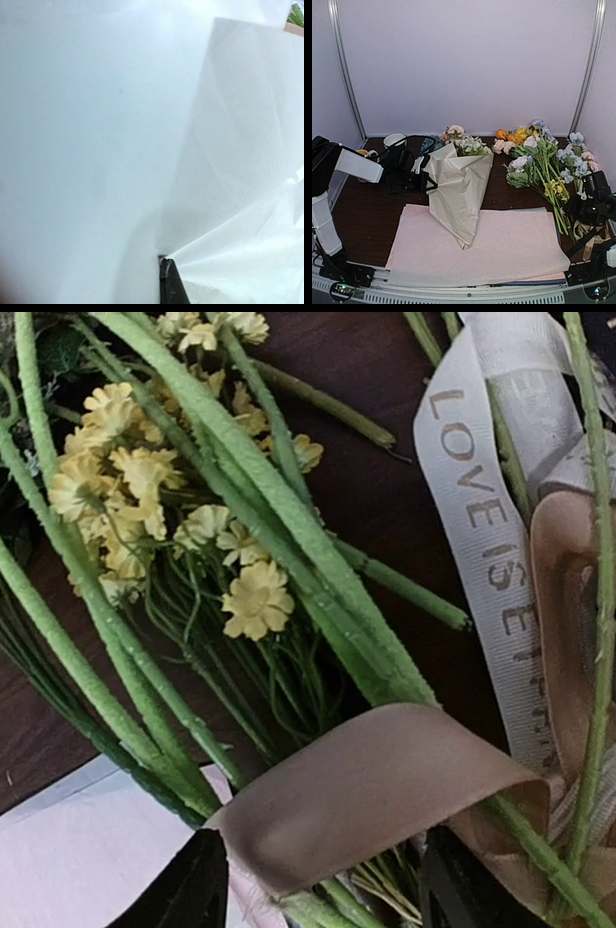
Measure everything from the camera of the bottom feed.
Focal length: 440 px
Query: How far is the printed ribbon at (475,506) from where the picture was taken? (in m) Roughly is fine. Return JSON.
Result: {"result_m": 0.10}
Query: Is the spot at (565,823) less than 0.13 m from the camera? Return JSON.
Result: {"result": true}
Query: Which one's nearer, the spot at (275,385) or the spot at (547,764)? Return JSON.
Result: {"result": "spot at (547,764)"}
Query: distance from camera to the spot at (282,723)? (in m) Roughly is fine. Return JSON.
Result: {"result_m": 0.12}
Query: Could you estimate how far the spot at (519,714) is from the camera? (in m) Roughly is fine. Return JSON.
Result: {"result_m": 0.10}
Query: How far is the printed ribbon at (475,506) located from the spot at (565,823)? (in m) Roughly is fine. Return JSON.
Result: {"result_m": 0.08}
